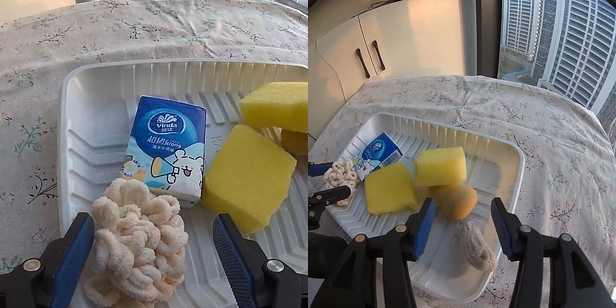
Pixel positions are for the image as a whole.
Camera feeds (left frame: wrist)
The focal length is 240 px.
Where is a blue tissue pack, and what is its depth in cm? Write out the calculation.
Position in the image: (168, 150)
Endpoints: (128, 141), (204, 156)
Apparent size = sqrt((204 - 128)**2 + (156 - 141)**2) = 77 px
True size ~ 5.2 cm
Distance = focal length * true size / apparent size = 240 * 5.2 / 77 = 16.2 cm
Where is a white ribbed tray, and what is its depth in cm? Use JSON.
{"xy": [84, 92], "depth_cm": 18.7}
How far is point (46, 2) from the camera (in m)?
0.454
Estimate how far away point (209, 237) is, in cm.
15.7
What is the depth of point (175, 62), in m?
0.198
